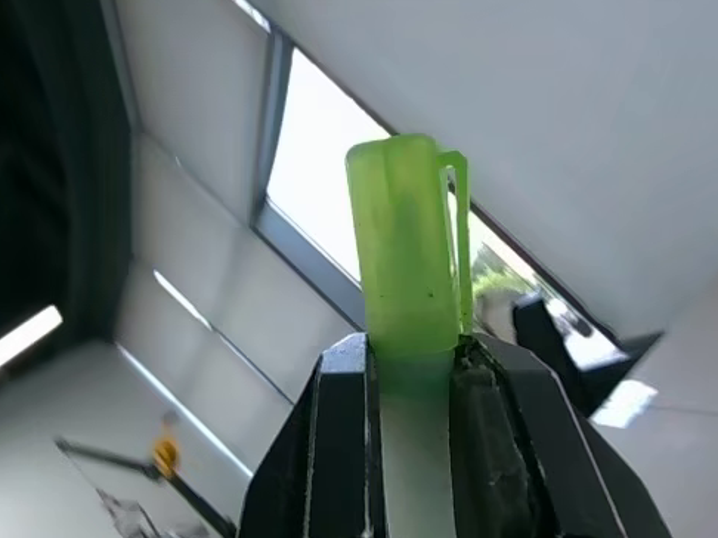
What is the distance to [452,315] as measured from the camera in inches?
3.63

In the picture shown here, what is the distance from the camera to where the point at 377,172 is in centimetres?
9.2

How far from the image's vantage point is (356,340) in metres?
0.10

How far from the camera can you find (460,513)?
0.08 m

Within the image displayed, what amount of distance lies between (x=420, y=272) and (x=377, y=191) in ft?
0.05

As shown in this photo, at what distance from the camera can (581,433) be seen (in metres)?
0.07

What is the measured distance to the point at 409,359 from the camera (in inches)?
3.68

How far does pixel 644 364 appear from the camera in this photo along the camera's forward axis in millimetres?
625

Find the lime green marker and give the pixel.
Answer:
[402, 269]

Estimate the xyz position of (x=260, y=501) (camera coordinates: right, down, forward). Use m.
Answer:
(-0.011, 0.026, 0.063)

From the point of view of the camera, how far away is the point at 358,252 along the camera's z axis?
0.311ft

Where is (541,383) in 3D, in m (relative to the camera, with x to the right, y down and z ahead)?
(0.024, 0.015, 0.077)
